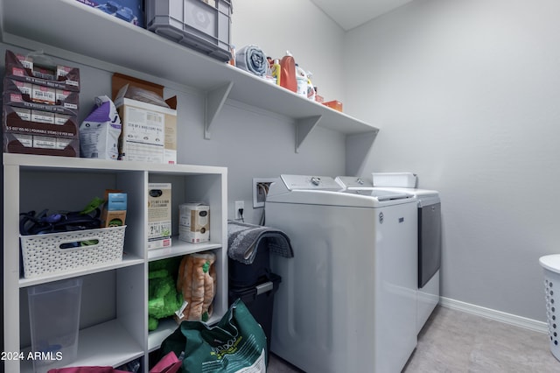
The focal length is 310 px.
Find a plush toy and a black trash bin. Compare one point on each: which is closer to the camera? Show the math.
Plush toy: pixel (162, 291), depth ≈ 120.2 cm
Black trash bin: pixel (255, 287), depth ≈ 138.0 cm
Compare the depths: 120.2 < 138.0
Closer to the camera: plush toy
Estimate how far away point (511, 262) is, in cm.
189.8
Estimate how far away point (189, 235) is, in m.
1.316
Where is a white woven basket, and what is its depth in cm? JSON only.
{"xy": [73, 256], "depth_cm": 94.8}
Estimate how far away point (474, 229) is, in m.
2.033
